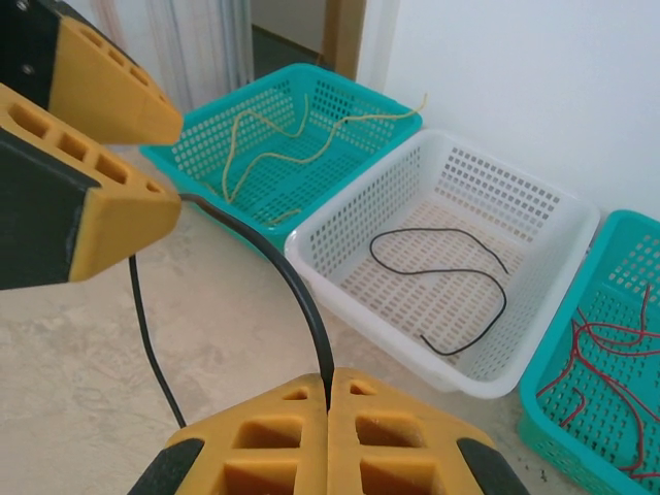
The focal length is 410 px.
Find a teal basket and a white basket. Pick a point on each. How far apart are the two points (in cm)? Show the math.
Teal basket: pixel (626, 258), depth ≈ 53.6 cm
White basket: pixel (434, 183), depth ≈ 64.0 cm
Offset in the image plane ≈ 25.7 cm
Depth offset = 64.0 − 53.6 = 10.4 cm
Distance = √(offset in the image plane² + depth offset²) = √(25.7² + 10.4²) = 27.7 cm
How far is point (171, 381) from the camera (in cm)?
43.7
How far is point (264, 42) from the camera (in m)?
2.815
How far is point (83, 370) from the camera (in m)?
0.437
